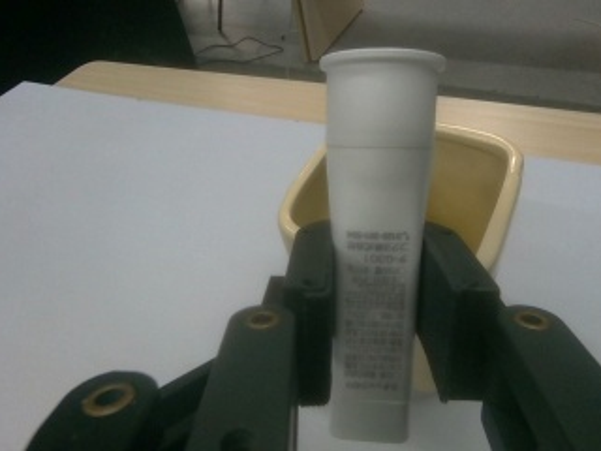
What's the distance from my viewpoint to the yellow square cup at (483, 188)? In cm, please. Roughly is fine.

about 18cm

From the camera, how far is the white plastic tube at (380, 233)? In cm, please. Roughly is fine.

about 8cm

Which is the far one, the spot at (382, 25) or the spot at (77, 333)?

the spot at (382, 25)

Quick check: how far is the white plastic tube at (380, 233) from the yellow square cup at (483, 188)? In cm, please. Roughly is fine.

about 12cm

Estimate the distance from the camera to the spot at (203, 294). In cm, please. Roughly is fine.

about 28cm

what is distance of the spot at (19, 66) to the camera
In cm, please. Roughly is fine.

about 111cm

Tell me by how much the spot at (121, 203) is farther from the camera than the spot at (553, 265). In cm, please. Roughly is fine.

about 12cm

